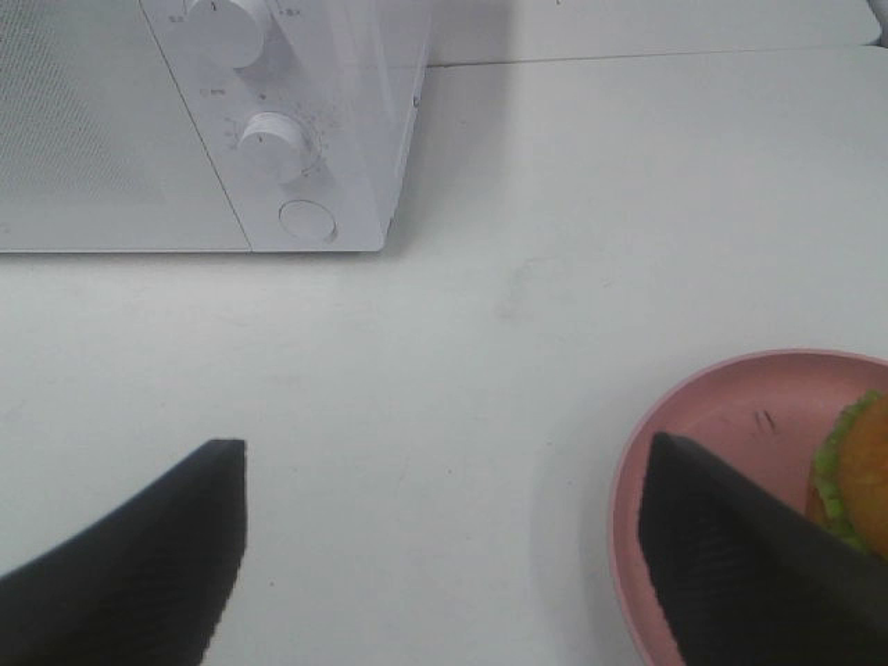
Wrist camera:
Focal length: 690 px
10 centimetres forward along the gripper axis — would that still leave it short of the pink round plate near (722, 411)? Answer yes or no.
yes
Find: distance between gripper tips and the burger near (858, 473). I need it in centimetres. No need to be exact.
About 22 centimetres from the burger near (858, 473).
Lateral shift needed to align the end effector with the pink round plate near (722, 411)? I need it in centimetres. No need to be exact.
It comes to 15 centimetres to the right.
